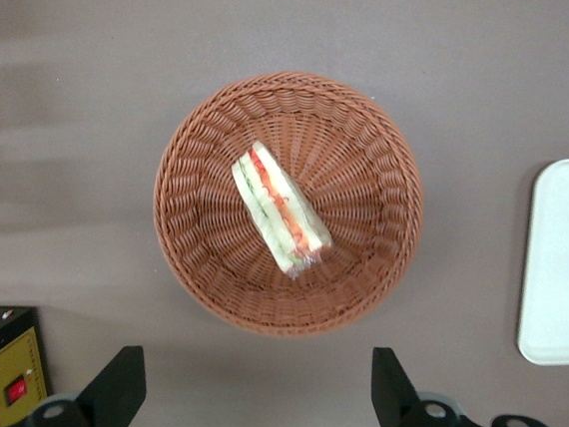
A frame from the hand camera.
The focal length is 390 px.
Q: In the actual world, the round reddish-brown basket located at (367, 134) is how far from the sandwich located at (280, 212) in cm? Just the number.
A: 13.2
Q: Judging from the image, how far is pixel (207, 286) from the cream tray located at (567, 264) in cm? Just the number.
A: 44.5
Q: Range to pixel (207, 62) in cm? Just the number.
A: 44.9
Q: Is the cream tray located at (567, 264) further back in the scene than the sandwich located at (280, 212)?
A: yes
